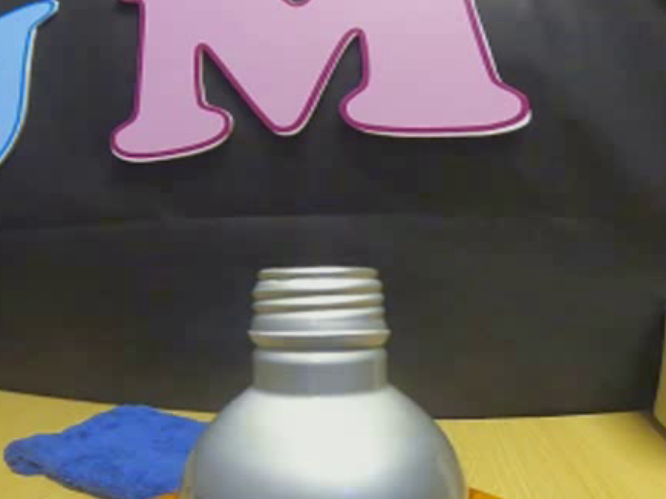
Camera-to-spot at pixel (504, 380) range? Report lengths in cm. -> 42.2 cm
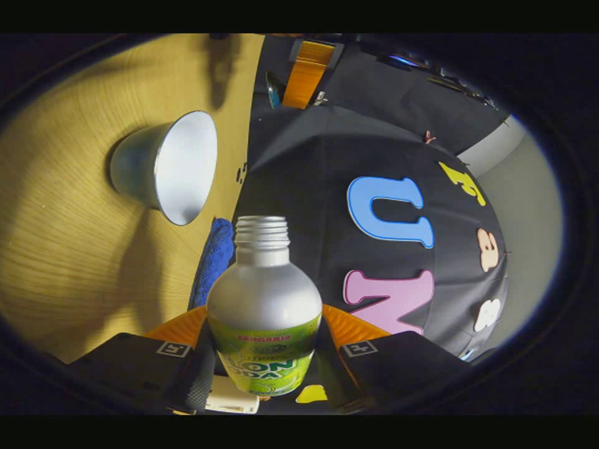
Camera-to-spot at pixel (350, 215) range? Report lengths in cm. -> 57.5 cm
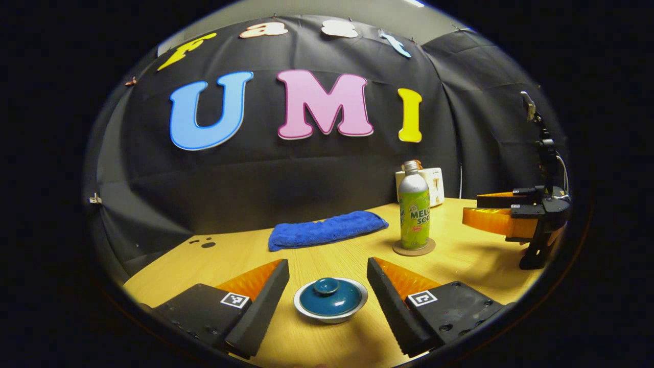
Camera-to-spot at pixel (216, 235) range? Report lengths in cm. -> 50.4 cm
